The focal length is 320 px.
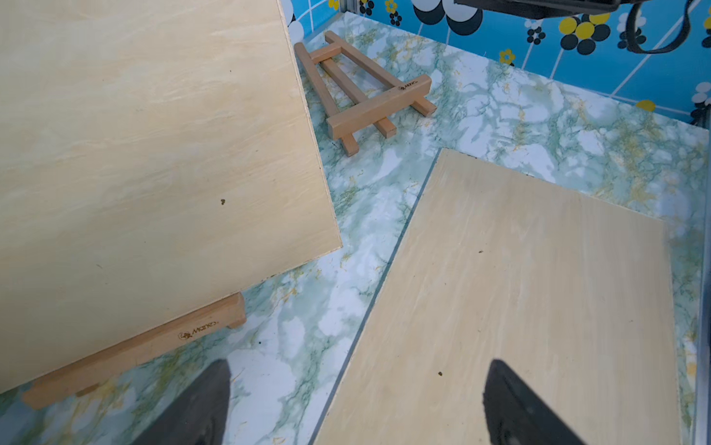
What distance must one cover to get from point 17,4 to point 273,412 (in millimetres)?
355

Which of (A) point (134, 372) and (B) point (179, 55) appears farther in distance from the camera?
(A) point (134, 372)

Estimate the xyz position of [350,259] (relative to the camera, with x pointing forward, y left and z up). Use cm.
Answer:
(41.7, 0.6, -4.1)

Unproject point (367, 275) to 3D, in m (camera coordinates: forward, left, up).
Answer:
(0.406, -0.015, -0.059)

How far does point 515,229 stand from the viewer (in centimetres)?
42.5

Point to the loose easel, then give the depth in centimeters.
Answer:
[377,104], 49.1 centimeters

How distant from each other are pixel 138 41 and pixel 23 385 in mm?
370

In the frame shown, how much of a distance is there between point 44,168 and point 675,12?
0.815 meters

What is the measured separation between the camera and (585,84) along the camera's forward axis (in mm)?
612

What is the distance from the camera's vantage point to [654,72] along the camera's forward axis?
0.548m

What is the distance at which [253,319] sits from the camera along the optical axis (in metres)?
0.382

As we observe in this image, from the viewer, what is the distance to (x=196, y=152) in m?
0.268

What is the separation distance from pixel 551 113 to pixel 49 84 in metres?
0.637

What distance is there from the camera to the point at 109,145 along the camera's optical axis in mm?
240

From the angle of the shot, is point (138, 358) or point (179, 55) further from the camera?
point (138, 358)

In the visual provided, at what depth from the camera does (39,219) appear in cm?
24.6

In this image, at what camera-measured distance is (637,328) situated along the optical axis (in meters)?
0.364

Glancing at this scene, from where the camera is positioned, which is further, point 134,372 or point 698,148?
point 698,148
